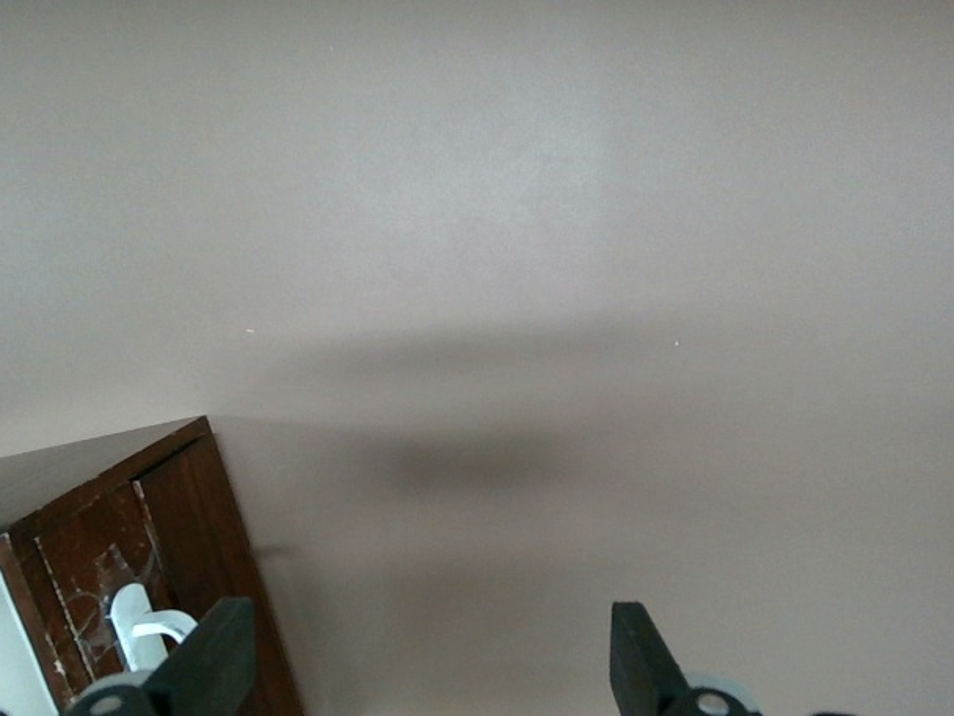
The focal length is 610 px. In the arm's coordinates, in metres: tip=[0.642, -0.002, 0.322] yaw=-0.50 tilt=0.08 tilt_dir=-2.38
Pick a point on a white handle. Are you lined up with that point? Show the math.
White handle: at (142, 627)
Where the gripper would land: (464, 354)
Offset right in the image ≈ -0.182 m
Offset up in the image ≈ -0.127 m
Image right, in the arm's axes = (cos(yaw), sin(yaw)) = (cos(-0.50), sin(-0.50)) = (0.878, -0.479)
Image up, in the arm's axes = (-sin(yaw), cos(yaw)) = (0.479, 0.878)
Move = offset right × image right + offset up × image up = -0.182 × (0.878, -0.479) + (-0.127) × (0.479, 0.878) = (-0.221, -0.024) m
Goal = tip + move = (0.642, -0.002) + (-0.221, -0.024) = (0.421, -0.026) m
Distance to move = √((-0.221)² + (-0.024)²) = 0.222 m
Lined up (within 0.02 m)? 0.222 ≥ 0.02, so no
